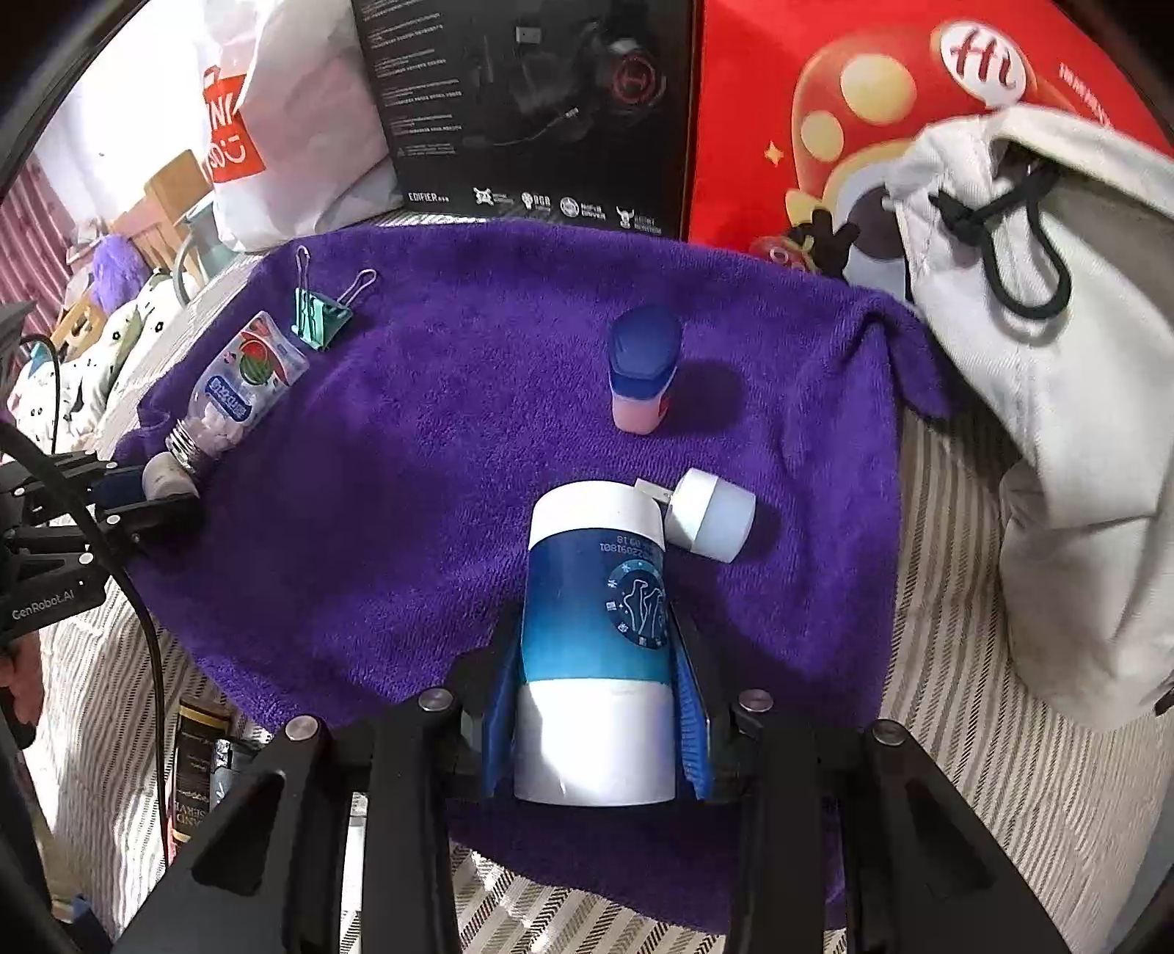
Which side of centre, left or right, is the only one the part of the purple towel at (360, 548) is present in? left
Imagine arms parked at each side of the frame. Which arm, right or left, would need to stretch more to reach the purple towel at (360, 548)? right
